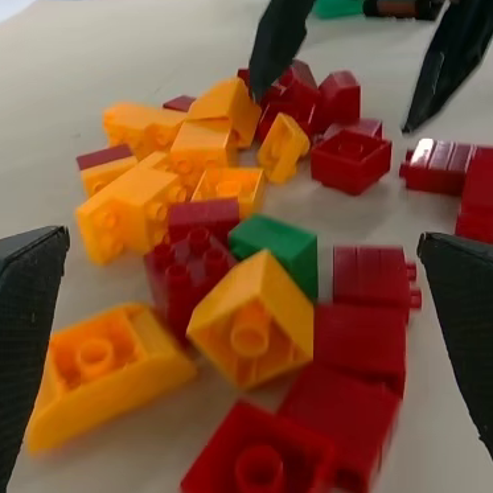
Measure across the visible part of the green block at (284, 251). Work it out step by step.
Actual size ~ 3.6 cm
Opposite edges: (238, 225), (318, 270)
Size in pixels = sqrt((318 - 238)**2 + (270 - 225)**2) = 92 px
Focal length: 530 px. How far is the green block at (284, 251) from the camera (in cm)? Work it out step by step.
Distance from the camera = focal length * actual size / size in pixels = 530 * 3.6 / 92 = 20.7 cm
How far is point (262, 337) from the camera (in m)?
0.161
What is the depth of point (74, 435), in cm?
17.4
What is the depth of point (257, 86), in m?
0.279
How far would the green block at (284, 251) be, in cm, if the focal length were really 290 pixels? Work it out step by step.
Distance from the camera = focal length * actual size / size in pixels = 290 * 3.6 / 92 = 11.3 cm
